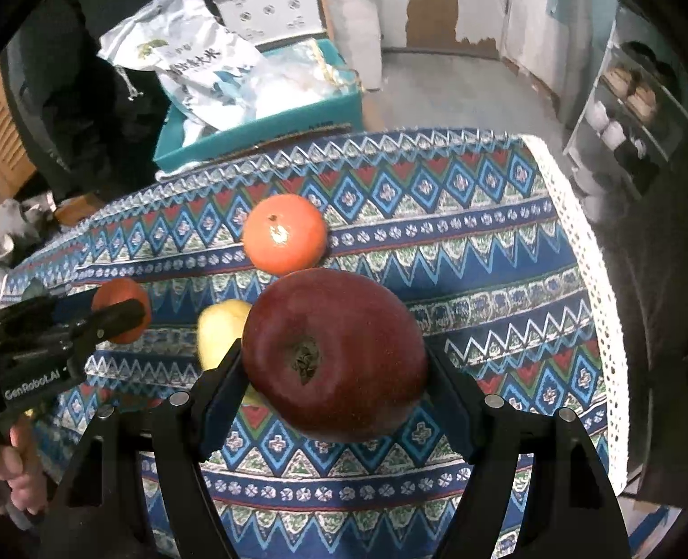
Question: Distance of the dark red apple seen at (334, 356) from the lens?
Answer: 8.3 centimeters

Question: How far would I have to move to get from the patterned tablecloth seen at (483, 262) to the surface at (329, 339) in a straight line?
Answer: 18.0 centimeters

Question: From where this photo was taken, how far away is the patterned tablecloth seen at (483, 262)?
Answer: 21.2 centimeters

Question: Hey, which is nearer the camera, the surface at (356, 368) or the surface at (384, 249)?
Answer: The surface at (356, 368)

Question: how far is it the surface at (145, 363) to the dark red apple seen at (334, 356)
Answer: 23.4 centimeters

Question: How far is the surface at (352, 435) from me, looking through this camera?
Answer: 8.7 centimeters

